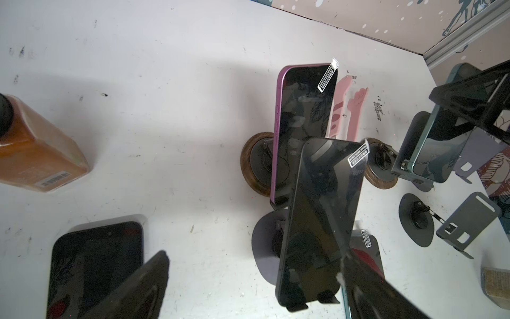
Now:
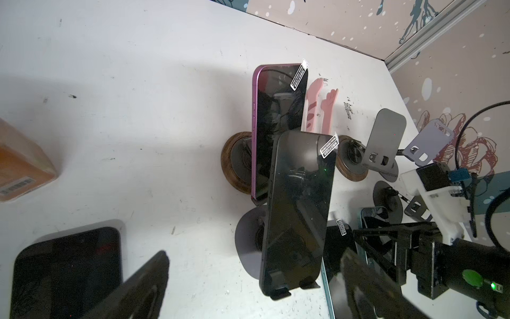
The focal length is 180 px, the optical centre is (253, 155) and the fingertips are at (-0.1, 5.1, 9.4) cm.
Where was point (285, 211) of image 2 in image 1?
[306, 219]
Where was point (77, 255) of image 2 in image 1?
[104, 246]
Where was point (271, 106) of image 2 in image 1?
[295, 109]
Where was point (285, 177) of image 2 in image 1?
[307, 185]
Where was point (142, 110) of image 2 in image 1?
[167, 108]
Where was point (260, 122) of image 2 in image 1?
[283, 125]
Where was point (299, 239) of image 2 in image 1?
[320, 250]
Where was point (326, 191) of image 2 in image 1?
[352, 202]
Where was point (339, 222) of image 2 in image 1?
[363, 233]
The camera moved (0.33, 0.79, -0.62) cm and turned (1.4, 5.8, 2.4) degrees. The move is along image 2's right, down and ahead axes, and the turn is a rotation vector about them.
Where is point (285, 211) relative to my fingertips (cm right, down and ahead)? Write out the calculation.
Same point in image 1: (306, 219)
Lens distortion: small
Corrected for the turn = (306, 219) rotated by (-1.4, -5.8, -2.4) degrees = (290, 220)
Parallax in y = 220 - 211 = 9 px, too small to triangulate
Depth ≈ 16.2 cm
Right of the camera ≈ 2.9 cm
Down from the camera ≈ 4.7 cm
Offset = (right, down, depth) - fingertips = (2.9, 4.7, 16.2) - (-0.1, 5.1, 9.4) = (3.0, -0.4, 6.8) cm
Between the fingers? no
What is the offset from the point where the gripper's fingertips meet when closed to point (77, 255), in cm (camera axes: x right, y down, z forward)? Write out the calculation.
Same point in image 1: (104, 246)
Lens distortion: small
Corrected for the turn = (104, 246) rotated by (-1.4, -5.8, -2.4) degrees = (73, 268)
Parallax in y = 268 - 255 = 13 px
Pixels from centre = 268 - 155 = 113 px
Depth = (focal length × move down - pixels from centre × move ahead) / parallax = (180 × 0.79 - 113 × (-0.62)) / 13 = (142.2 - (-70.06)) / 13 = 212.26 / 13 = 16.3 cm
Right of the camera ≈ -16.1 cm
Down from the camera ≈ 8.5 cm
Offset = (right, down, depth) - fingertips = (-16.1, 8.5, 16.3) - (-0.1, 5.1, 9.4) = (-16.0, 3.4, 6.9) cm
Between the fingers? no
